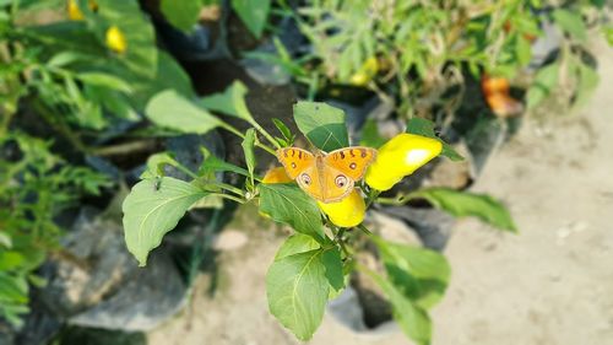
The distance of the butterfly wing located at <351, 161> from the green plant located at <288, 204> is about 4.3 cm.
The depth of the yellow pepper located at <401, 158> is 52.8 cm.
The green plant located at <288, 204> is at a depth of 50.8 cm.
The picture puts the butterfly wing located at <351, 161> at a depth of 51.1 cm.
